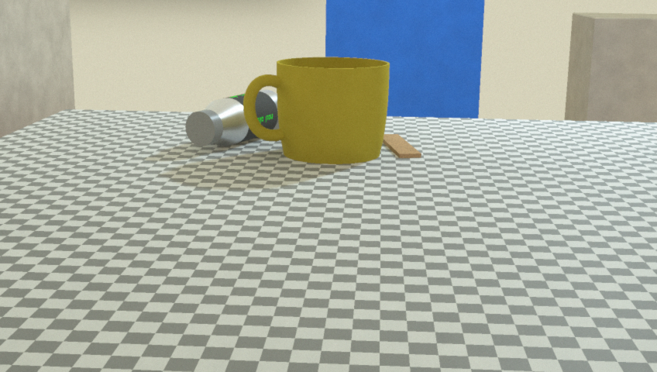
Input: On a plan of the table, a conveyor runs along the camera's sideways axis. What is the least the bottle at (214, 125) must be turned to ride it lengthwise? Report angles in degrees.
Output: 64°.
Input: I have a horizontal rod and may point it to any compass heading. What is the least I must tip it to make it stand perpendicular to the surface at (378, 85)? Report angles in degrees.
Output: 1°.
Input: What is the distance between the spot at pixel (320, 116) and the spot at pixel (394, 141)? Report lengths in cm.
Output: 11.7 cm.
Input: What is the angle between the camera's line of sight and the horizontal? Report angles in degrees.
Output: 14°.
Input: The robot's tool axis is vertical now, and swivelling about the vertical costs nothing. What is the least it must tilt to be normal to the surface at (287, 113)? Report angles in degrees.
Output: 86°.
